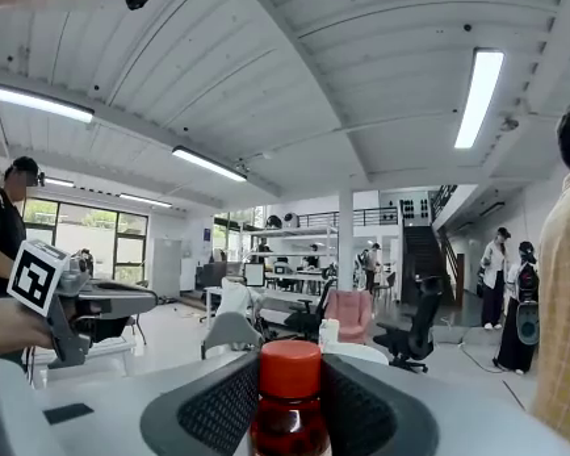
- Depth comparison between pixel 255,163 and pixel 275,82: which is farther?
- pixel 255,163
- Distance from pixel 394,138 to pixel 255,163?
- around 7.1 ft
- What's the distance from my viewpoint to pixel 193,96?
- around 6.1 ft
